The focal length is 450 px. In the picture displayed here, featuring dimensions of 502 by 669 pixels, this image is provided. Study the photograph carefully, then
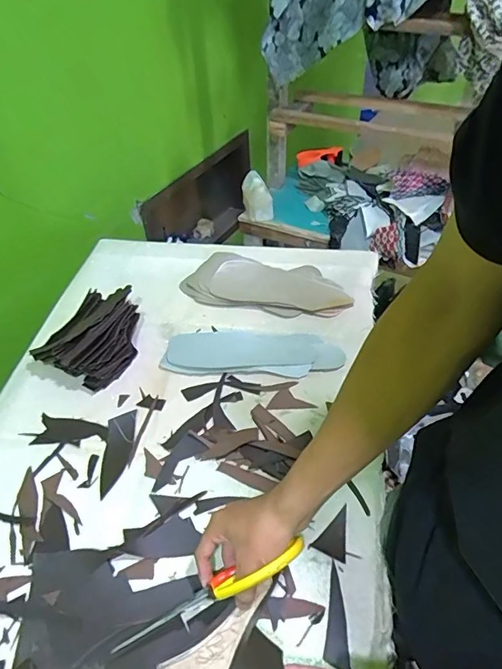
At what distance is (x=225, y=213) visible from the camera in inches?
72.84

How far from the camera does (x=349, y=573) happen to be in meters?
0.526

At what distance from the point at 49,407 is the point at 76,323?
13.9 centimetres

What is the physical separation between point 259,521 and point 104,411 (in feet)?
1.108

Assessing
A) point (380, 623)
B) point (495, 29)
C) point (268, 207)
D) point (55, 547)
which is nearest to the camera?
point (380, 623)

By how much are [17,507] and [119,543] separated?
0.508 ft

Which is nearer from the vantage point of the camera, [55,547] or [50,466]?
[55,547]

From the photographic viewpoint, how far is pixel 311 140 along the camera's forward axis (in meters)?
1.589

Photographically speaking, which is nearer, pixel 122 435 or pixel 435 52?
pixel 122 435

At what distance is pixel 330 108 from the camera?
1328 millimetres

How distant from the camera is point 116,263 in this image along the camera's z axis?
93.9cm

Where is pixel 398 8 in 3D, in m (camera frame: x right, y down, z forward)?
(0.284, -0.629, 0.882)

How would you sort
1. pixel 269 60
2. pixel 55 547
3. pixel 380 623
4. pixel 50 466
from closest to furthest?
pixel 380 623 → pixel 55 547 → pixel 50 466 → pixel 269 60

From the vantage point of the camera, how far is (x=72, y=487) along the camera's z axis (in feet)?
1.993

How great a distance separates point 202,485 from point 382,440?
0.286 meters

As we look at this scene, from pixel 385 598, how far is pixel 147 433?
1.215ft

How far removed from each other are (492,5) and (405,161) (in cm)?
52.4

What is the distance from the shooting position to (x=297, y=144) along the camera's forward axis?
1.554 metres

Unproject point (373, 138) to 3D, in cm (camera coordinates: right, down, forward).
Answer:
(36.1, -57.7, 134.1)

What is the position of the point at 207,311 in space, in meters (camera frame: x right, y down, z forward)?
(-0.081, -0.044, 0.836)

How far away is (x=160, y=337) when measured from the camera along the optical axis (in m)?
0.789

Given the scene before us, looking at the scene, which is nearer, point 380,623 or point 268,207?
point 380,623

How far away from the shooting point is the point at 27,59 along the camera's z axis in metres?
0.678
